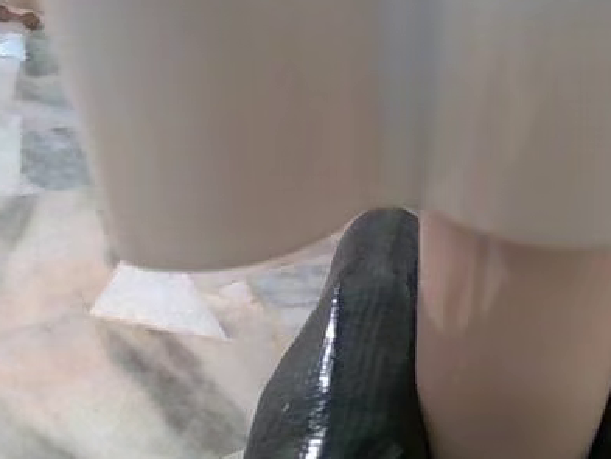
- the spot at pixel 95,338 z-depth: 38 in
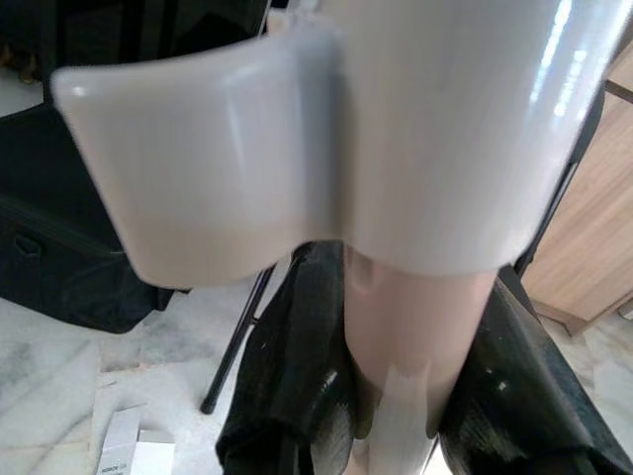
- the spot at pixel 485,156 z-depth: 2 in
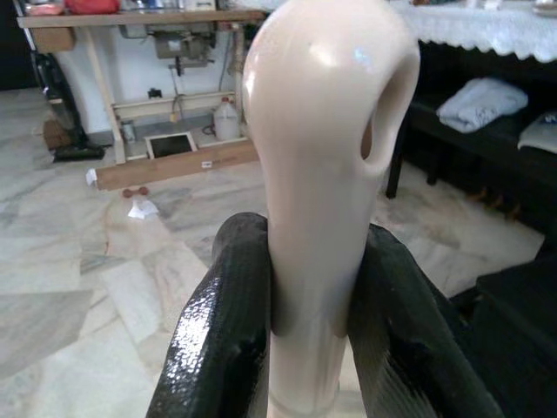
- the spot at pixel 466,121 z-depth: 41 in
